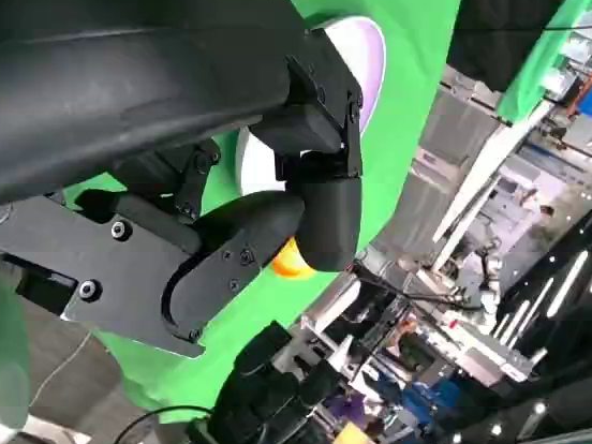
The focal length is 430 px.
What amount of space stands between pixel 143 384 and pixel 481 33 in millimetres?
1085

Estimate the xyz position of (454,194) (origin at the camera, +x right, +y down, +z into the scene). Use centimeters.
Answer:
(60.4, -10.5, 161.0)

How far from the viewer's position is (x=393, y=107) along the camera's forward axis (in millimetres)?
578

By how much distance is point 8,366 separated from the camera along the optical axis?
35.6 cm

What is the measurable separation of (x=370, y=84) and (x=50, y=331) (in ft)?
4.13

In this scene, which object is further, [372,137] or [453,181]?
[453,181]

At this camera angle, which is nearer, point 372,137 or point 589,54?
point 372,137

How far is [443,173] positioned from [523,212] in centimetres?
323.4

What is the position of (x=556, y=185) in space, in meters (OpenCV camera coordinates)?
(2.524, -0.361, 4.055)

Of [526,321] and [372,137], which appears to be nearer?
[372,137]

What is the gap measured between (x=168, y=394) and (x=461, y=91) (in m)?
1.13

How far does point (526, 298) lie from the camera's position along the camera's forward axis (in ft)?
14.85

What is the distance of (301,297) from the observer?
2.465 feet

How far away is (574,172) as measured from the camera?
3.98m

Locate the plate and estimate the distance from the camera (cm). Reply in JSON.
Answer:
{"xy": [361, 52], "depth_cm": 40.5}

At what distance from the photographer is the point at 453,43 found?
3.633 feet

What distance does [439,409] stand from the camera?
4678 millimetres

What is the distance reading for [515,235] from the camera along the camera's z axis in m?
4.43
